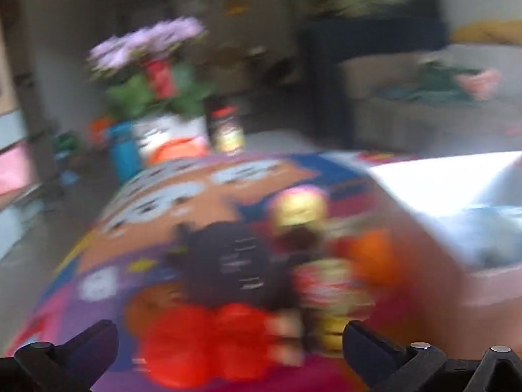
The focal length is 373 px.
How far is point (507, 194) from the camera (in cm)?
31.0
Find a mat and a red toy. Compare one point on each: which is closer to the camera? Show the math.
Mat: pixel (178, 198), depth ≈ 47.7 cm
Red toy: pixel (203, 353), depth ≈ 19.6 cm
Compare the depths: 19.6 < 47.7
Answer: red toy
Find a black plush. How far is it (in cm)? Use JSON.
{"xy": [233, 268], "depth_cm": 22.2}
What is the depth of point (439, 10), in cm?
182.1
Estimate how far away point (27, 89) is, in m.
2.304
